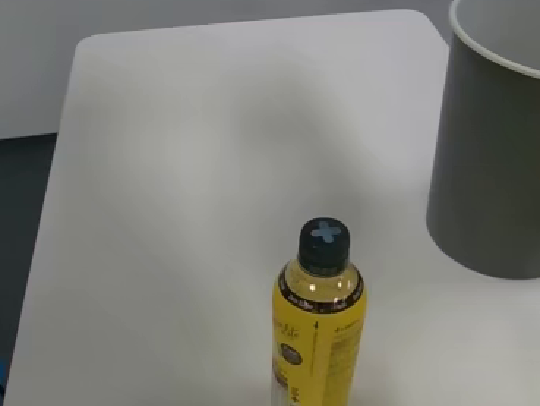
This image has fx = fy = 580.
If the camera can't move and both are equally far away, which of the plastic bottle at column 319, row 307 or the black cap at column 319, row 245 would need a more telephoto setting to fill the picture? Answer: The black cap.
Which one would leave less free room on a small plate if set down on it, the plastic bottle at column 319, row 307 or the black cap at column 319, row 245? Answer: The plastic bottle.
